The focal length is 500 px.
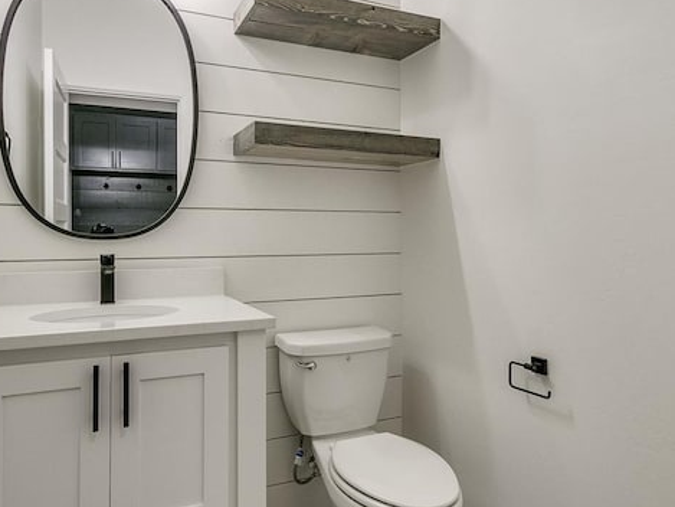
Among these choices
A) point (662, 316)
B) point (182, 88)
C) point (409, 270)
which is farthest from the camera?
point (409, 270)

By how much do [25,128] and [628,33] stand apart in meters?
1.78

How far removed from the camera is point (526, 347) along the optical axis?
1.60 m

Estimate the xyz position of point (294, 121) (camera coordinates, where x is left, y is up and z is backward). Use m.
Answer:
(0.18, 0.53, -1.97)

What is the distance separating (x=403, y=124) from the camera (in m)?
2.18

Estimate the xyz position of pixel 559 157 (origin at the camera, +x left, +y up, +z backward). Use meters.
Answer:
(-0.63, 0.28, -1.47)

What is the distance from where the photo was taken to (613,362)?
136 cm

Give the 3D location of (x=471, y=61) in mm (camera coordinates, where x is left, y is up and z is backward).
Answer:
(-469, 681, -1779)

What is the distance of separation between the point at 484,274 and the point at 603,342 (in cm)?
45

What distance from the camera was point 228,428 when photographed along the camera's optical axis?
138cm

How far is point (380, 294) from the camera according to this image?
2167 mm

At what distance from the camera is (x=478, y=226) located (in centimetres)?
177

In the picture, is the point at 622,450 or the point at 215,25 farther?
the point at 215,25

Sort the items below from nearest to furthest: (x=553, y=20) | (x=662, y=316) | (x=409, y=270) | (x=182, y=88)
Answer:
(x=662, y=316)
(x=553, y=20)
(x=182, y=88)
(x=409, y=270)

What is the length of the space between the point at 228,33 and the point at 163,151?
20.7 inches

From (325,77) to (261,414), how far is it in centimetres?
134

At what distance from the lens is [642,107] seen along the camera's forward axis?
1.26 meters

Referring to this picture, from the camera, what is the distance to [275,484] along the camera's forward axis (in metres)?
1.96

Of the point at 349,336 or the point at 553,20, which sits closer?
the point at 553,20

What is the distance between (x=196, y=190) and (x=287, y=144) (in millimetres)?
393

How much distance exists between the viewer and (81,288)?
5.34 feet

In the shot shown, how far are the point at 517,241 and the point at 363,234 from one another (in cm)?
69

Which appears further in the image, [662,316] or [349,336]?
[349,336]
